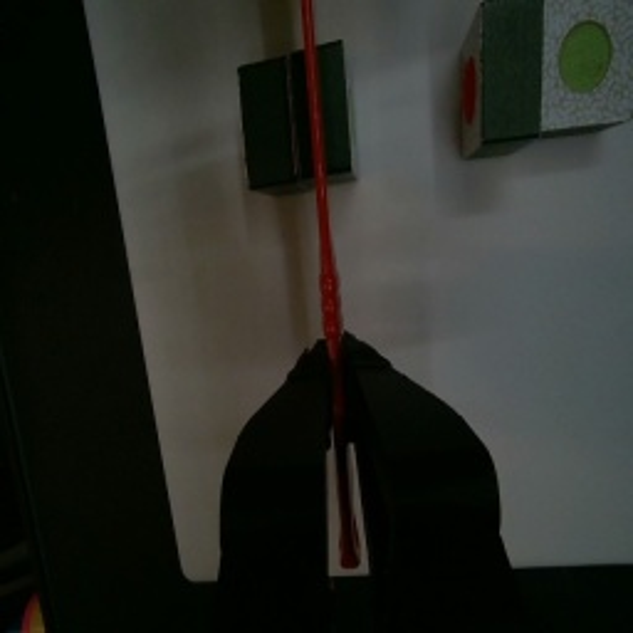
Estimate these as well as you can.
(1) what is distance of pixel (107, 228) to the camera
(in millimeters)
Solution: 214
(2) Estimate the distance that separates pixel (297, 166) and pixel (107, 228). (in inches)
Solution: 4.8
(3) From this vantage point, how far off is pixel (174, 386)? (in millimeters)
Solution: 219
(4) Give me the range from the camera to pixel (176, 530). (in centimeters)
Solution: 23.1
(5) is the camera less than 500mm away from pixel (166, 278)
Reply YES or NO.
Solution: YES
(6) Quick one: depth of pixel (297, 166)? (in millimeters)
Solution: 162
